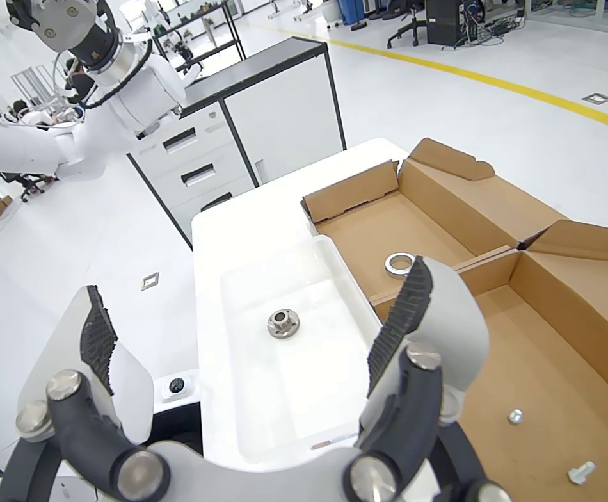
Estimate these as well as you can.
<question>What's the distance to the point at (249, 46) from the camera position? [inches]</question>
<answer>191 in</answer>
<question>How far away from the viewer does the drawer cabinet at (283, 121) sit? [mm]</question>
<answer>1090 mm</answer>
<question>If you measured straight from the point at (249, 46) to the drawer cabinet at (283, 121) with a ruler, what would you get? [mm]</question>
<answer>4745 mm</answer>
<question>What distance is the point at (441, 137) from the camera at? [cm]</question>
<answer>215 cm</answer>
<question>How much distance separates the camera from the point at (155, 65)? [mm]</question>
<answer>425 mm</answer>
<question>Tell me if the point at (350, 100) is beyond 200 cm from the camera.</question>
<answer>Yes</answer>
